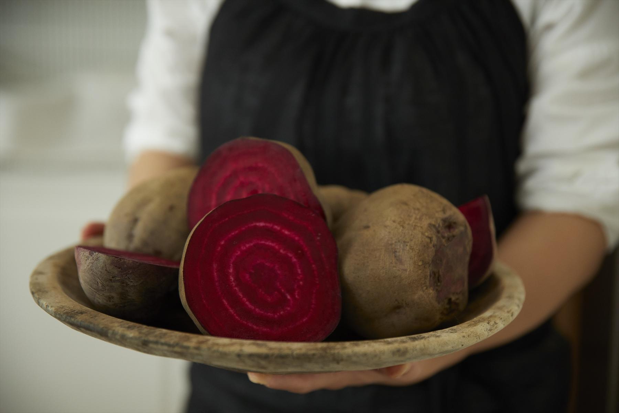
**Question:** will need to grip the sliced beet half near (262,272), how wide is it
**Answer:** Something like 0.103 m.

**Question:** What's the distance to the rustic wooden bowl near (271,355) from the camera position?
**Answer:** About 0.490 m.

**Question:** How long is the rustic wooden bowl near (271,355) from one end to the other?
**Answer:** 0.307 m or so.

